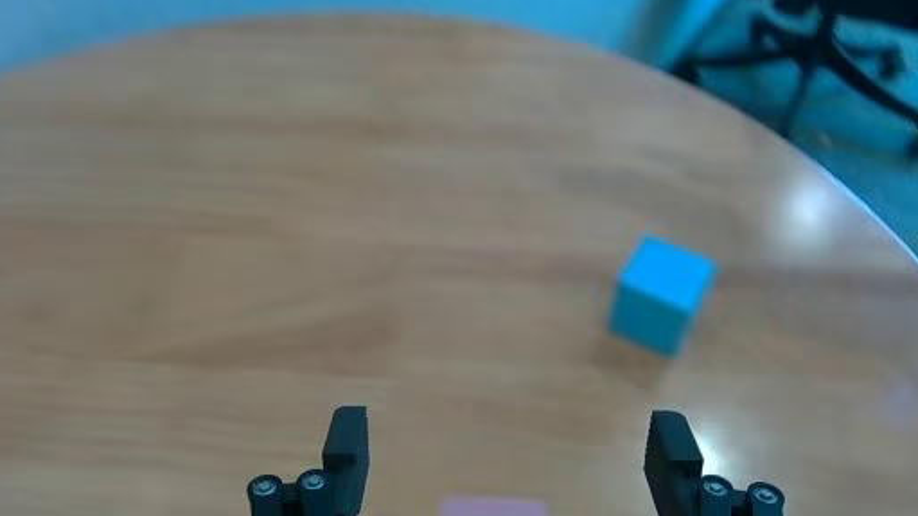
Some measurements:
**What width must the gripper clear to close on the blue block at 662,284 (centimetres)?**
around 3.0 centimetres

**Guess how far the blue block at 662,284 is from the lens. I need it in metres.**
around 0.270 metres

